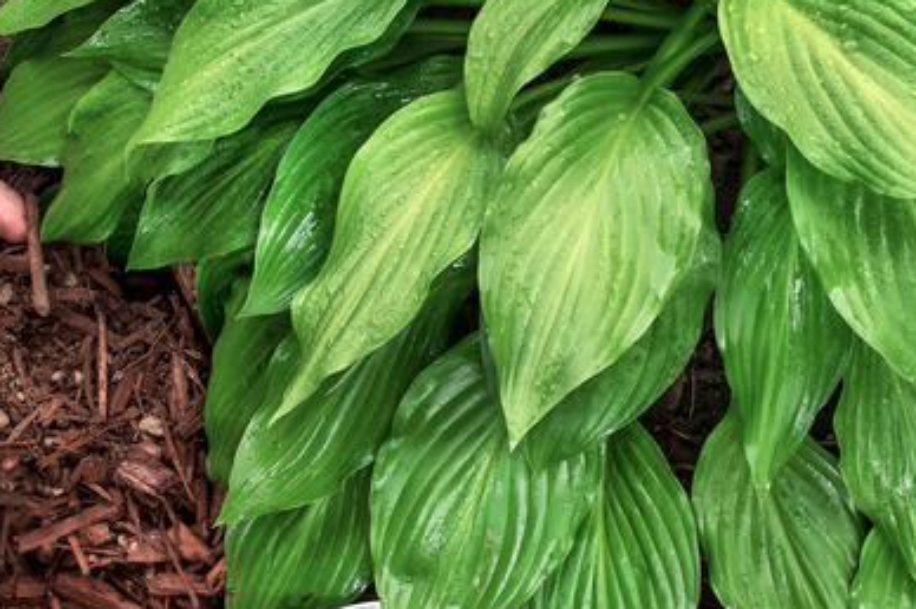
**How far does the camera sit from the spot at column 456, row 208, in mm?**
That's 629mm.

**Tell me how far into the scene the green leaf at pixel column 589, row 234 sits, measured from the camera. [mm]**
Roughly 594mm from the viewpoint.

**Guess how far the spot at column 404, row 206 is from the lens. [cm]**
Estimated at 62.9cm.

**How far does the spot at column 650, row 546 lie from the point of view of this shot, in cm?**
71.0cm.

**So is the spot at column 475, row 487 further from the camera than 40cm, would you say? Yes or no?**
Yes.

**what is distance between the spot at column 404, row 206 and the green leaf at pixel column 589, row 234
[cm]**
Best guess: 8.7cm.

